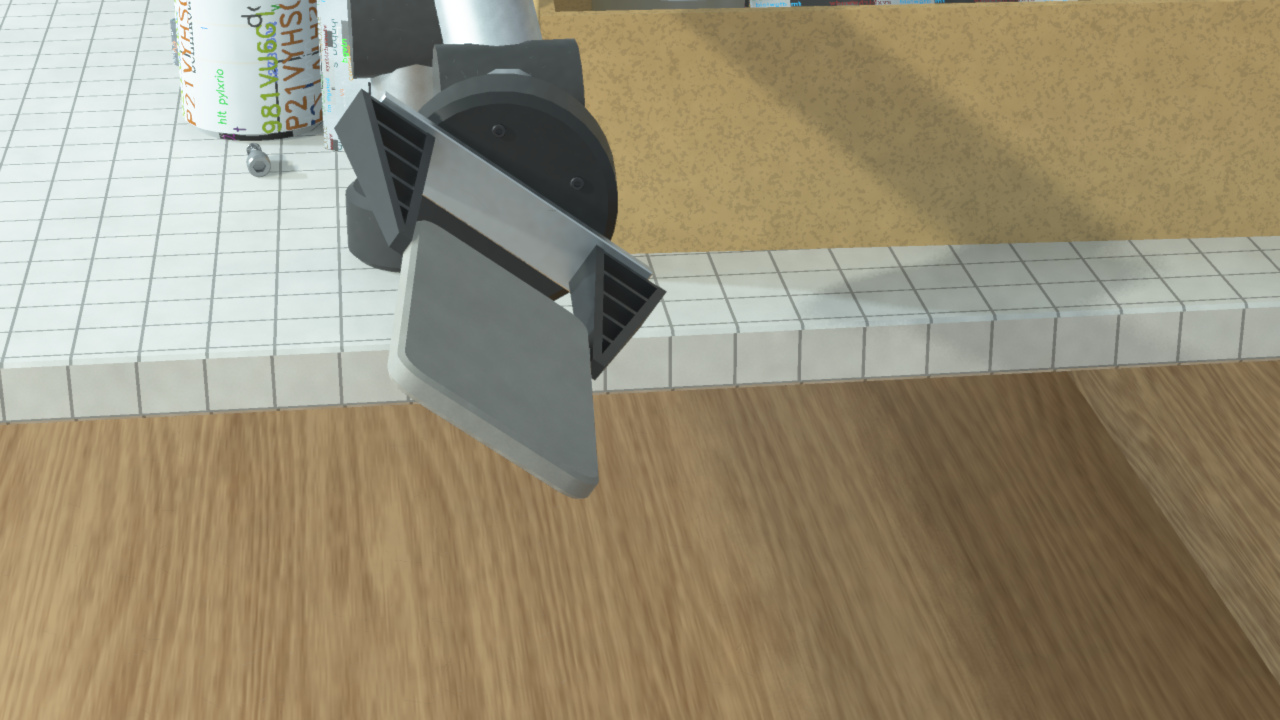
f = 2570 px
(1) camera to the phone at (x=495, y=360) distance pls
Solution: It's about 0.76 m away.
(2) Give me the depth of the bolt at (x=257, y=161).
Solution: Its depth is about 1.36 m.
(3) what depth is the point at (x=886, y=14) at
Solution: It's about 1.21 m away.
